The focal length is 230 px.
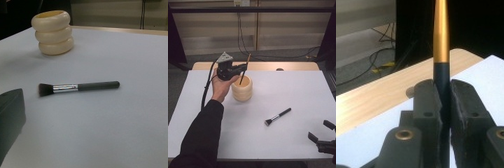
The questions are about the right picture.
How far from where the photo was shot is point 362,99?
1.332 ft

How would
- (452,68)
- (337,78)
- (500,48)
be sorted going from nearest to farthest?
(452,68) → (500,48) → (337,78)

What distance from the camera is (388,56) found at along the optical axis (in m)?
1.96

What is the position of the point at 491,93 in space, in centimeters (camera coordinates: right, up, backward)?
(13.8, -1.8, -43.5)

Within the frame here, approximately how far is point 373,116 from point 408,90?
0.10 m

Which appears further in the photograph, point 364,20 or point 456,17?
point 364,20

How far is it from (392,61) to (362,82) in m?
0.39

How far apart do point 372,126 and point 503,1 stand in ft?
3.10

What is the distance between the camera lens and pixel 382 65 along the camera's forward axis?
1.84 metres

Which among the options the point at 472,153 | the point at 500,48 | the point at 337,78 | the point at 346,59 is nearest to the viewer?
the point at 472,153

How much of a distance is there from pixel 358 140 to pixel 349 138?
1.3cm

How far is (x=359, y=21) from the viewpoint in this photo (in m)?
1.60

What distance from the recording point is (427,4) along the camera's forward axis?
53.70 inches

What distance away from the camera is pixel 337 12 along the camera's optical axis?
1.44m

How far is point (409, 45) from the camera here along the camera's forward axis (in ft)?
4.87

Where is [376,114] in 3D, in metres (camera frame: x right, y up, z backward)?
(-0.073, -0.051, -0.379)

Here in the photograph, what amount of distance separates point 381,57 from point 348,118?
5.267 ft

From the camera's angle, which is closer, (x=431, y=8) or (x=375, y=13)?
(x=431, y=8)

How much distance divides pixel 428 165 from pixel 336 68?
5.720 ft

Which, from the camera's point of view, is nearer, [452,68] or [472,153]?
[472,153]

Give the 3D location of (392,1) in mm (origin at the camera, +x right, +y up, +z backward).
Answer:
(-211, 640, -1757)

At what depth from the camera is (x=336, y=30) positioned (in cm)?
149.4

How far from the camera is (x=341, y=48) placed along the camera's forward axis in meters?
1.78
